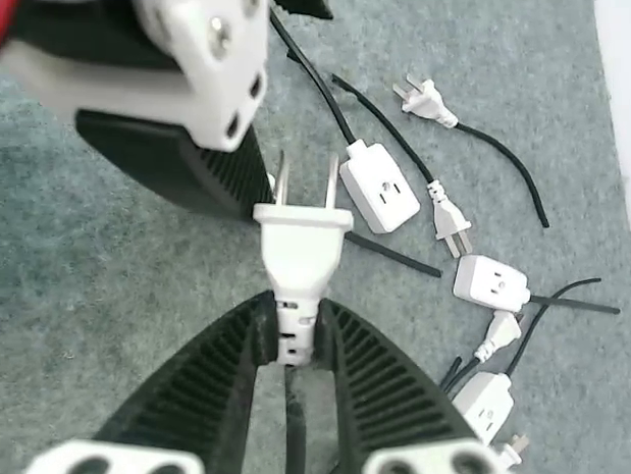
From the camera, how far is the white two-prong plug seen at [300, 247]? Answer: roughly 11.6 centimetres
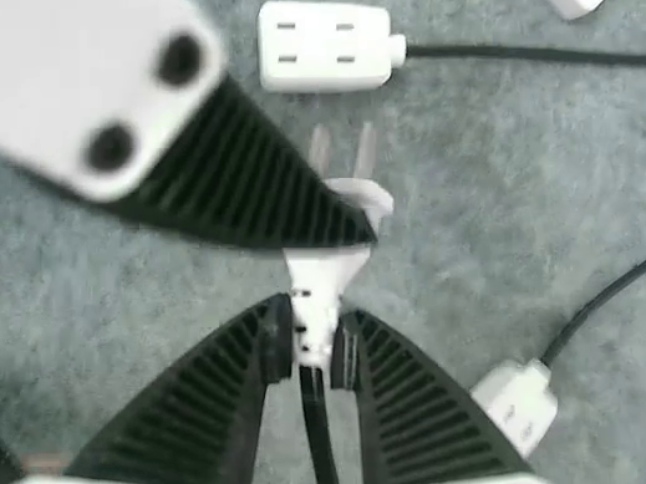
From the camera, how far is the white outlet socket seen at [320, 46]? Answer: roughly 20.7 centimetres
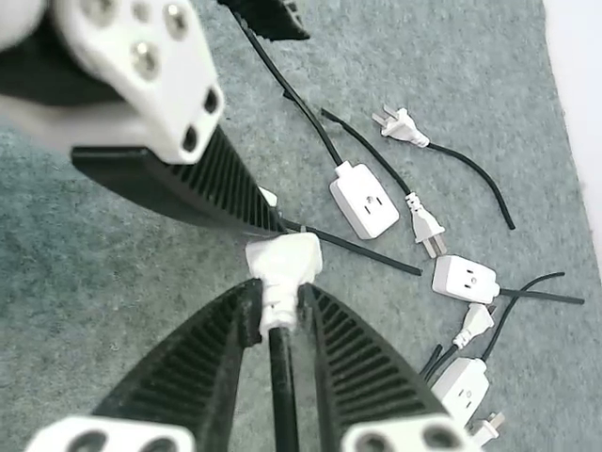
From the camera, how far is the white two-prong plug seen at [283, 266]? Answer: roughly 12.9 centimetres
